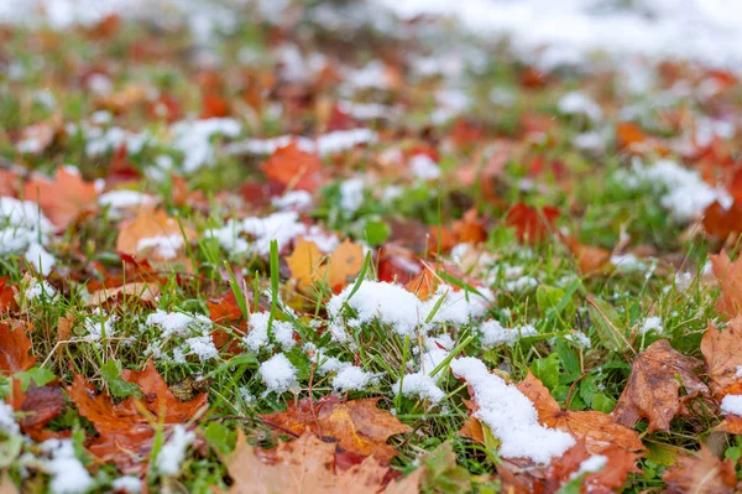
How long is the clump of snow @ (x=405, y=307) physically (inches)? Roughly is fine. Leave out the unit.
4

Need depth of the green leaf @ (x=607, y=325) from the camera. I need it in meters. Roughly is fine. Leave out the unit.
0.63

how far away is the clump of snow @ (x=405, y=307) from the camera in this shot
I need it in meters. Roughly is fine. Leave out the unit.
0.60

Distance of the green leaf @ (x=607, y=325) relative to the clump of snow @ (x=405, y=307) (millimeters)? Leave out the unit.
154

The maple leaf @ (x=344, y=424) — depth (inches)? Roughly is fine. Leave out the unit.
22

